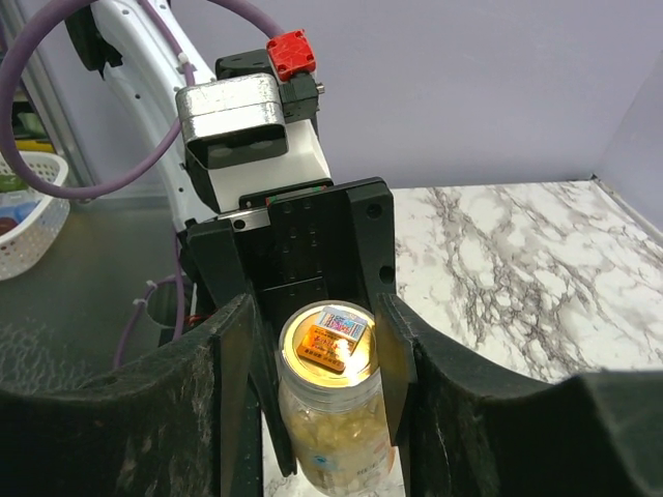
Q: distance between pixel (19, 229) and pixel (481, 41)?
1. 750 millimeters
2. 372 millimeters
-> 1. 750 millimeters
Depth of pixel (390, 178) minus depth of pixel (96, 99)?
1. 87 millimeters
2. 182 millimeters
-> 2. 182 millimeters
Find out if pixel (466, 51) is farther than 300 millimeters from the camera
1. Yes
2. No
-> 1. Yes
